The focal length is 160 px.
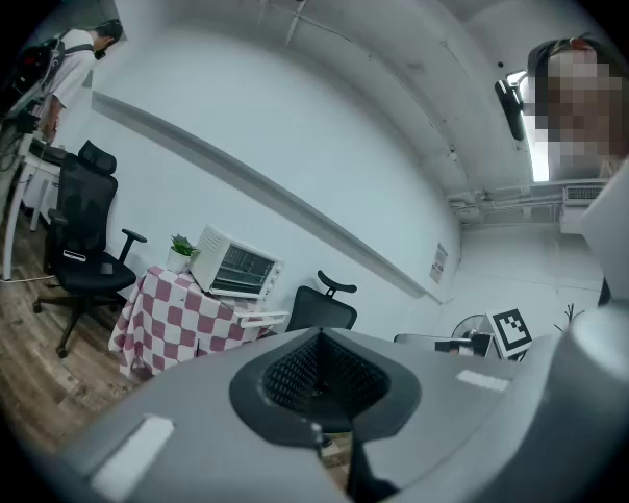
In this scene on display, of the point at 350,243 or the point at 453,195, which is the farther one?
the point at 453,195

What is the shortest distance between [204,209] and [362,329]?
188.5 cm

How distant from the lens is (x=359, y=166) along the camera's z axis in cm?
133.3

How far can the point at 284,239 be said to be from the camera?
125.1 cm

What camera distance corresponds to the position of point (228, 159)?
39.58 inches

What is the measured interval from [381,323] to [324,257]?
112.6 cm

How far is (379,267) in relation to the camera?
1635 millimetres

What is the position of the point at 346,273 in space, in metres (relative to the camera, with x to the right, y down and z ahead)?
(0.304, 0.210, 1.478)

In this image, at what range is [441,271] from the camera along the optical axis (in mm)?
1979

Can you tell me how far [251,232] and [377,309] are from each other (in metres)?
1.54

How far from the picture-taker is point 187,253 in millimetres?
601

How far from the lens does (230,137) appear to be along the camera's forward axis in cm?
91.6

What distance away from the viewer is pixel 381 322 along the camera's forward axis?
5.556ft

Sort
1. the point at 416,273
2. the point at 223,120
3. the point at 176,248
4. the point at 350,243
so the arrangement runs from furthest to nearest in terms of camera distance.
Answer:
1. the point at 416,273
2. the point at 350,243
3. the point at 223,120
4. the point at 176,248

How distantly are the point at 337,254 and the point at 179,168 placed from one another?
1509 millimetres

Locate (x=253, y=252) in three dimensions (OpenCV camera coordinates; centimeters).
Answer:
(-28.2, 0.4, 70.0)

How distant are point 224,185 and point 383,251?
150.4 centimetres

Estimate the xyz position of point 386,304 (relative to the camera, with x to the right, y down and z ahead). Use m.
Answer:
(0.859, 0.631, 1.710)

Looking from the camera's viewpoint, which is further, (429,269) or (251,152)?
(429,269)

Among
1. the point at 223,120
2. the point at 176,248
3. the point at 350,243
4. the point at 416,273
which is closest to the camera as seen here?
the point at 176,248

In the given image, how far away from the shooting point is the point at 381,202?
144.2 centimetres

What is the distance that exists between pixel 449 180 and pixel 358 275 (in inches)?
78.47
